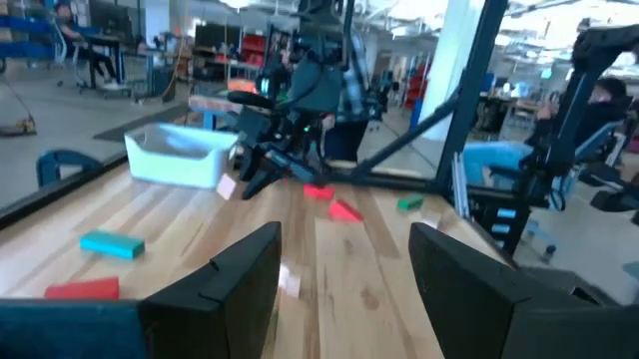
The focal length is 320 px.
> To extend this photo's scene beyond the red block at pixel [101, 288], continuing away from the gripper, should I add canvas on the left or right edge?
Left.
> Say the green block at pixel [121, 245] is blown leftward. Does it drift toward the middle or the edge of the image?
The edge.
